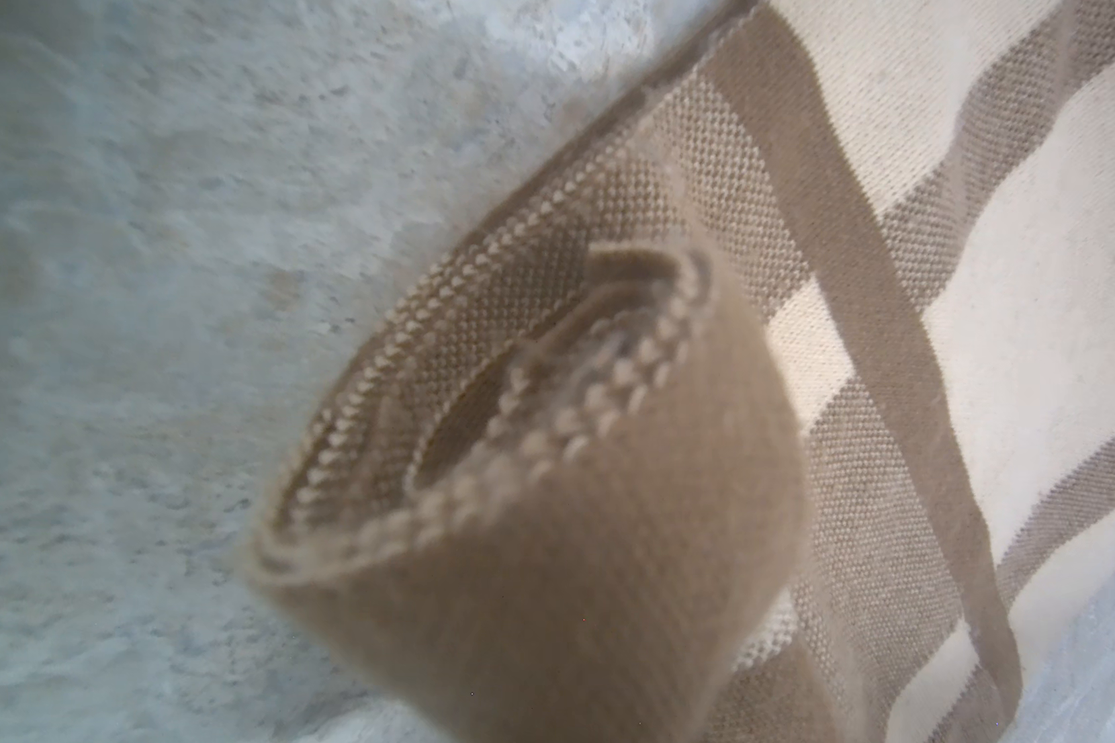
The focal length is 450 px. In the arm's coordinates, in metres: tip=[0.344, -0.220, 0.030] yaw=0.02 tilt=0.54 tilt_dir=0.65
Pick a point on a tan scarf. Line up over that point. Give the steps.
Tan scarf: at (854, 511)
Spot straight below the gripper: (564, 600)
Error right in the picture ≈ 0.103 m
Error up in the picture ≈ 0.004 m
Picture right, in the arm's axes = (cos(yaw), sin(yaw)) = (cos(0.02), sin(0.02)) = (1.000, 0.020)
Picture up, in the arm's axes = (-sin(yaw), cos(yaw)) = (-0.020, 1.000)
Move = error right · picture right + error up · picture up = 0.103 · (1.000, 0.020) + 0.004 · (-0.020, 1.000) = (0.103, 0.006) m
Target = tip + move = (0.344, -0.220) + (0.103, 0.006) = (0.447, -0.214) m
Length of the move = √(0.103² + 0.006²) = 0.103 m
Lined up before moving (within 0.02 m)? 0.103 ≥ 0.02, so no
